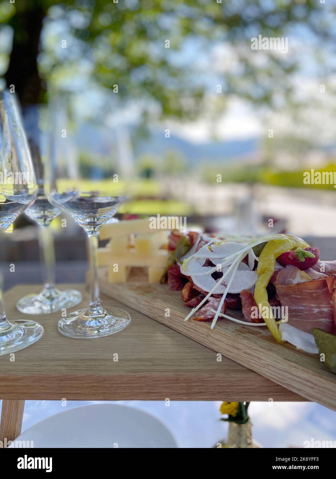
What's the distance to the empty wine glass at [90, 214] from the camera position (cm)?
about 41.6 cm
Camera distance of the yellow pickled pepper (cm)?
about 39.8 cm
Depth check: which is nearer the camera, the spot at [221, 368] or the spot at [42, 211]?
the spot at [221, 368]
How far is the sliced radish at [236, 283] from me, looking through this camera (cm)?
about 41.2 cm
What's the distance from my viewpoint to the spot at [118, 181] (cm)?
about 40.2 cm
Camera distance of the spot at [171, 366] (cm)?
about 37.3 cm
What is the direct line distance between the empty wine glass at [90, 214] and the sliced radish at [236, 283] (cm)?
about 13.7 cm
how far the spot at [42, 211] from the yellow pickled pepper at [268, 274]
Report lengths in cm.
about 23.9 cm
